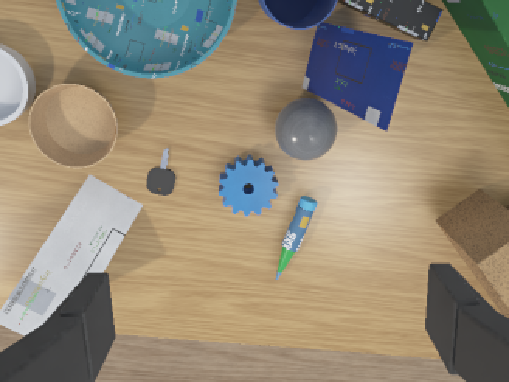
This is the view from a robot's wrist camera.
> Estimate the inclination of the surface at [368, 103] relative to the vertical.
15°
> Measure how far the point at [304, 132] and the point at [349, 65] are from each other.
6.9 cm
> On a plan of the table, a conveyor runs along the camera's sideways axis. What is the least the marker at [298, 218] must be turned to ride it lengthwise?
70°
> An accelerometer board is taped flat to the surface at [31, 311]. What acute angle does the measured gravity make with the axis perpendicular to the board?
39°
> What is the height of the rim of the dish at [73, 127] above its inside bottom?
2.5 cm
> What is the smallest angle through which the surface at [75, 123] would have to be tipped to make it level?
0°
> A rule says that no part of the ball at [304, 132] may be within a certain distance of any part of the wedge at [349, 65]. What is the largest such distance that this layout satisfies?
0.5 cm
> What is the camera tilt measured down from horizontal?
70°
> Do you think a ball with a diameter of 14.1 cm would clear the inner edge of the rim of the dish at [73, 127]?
No
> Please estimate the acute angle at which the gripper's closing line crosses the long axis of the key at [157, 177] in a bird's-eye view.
75°
